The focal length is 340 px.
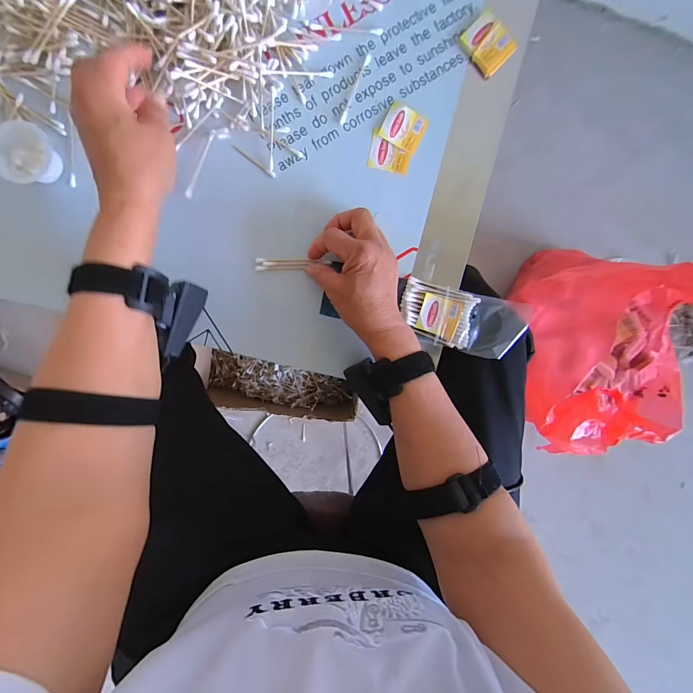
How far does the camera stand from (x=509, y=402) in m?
0.358

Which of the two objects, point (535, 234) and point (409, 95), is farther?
point (535, 234)

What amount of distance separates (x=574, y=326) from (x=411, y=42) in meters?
0.577

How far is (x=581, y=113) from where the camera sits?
0.789 m

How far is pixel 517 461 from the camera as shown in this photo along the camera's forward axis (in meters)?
0.365

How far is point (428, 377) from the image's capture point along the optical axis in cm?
30.7

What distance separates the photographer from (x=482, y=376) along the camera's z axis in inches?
14.08

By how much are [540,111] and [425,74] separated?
0.653 metres

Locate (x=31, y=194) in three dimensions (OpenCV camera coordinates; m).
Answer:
(-0.398, -0.191, 0.427)

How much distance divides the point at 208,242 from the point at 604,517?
115.2cm

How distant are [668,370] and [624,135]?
0.578 metres

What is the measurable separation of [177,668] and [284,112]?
0.439 metres

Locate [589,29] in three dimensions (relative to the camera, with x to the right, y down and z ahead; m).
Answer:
(0.565, -0.739, 0.788)

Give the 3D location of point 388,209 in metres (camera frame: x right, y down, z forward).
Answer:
(0.046, -0.149, 0.370)

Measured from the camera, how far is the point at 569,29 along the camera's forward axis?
0.787 meters

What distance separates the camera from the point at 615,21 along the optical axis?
79.4 cm

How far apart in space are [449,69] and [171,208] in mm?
323

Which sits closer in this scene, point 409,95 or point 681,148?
point 409,95

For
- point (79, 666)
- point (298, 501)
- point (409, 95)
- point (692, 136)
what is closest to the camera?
point (79, 666)

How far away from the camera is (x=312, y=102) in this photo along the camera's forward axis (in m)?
0.351

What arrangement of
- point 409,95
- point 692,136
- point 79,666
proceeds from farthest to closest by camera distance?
point 692,136 → point 409,95 → point 79,666

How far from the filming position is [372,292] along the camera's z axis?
31.2cm

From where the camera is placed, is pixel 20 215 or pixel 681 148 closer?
pixel 20 215
